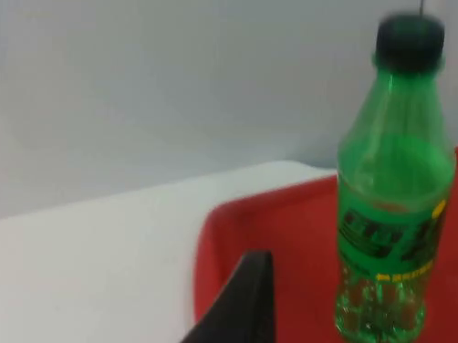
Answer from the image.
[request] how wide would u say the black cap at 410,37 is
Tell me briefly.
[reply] Best guess: 2.8 centimetres.
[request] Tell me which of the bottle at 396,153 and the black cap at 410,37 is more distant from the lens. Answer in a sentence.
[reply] The bottle sits farther back.
